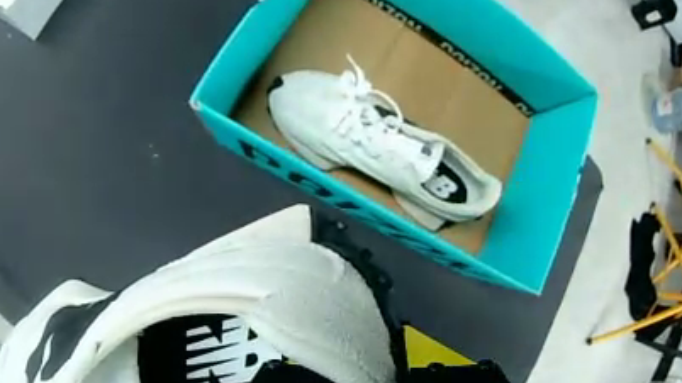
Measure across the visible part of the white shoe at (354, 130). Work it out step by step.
Physical size ~ 26.7 cm
Opposite edges: (288, 75), (463, 221)
Size in the image = sqrt((463 - 288)**2 + (221 - 75)**2) = 228 px
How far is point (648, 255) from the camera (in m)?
1.776
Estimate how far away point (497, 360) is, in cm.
54.0
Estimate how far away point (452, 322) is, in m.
0.511
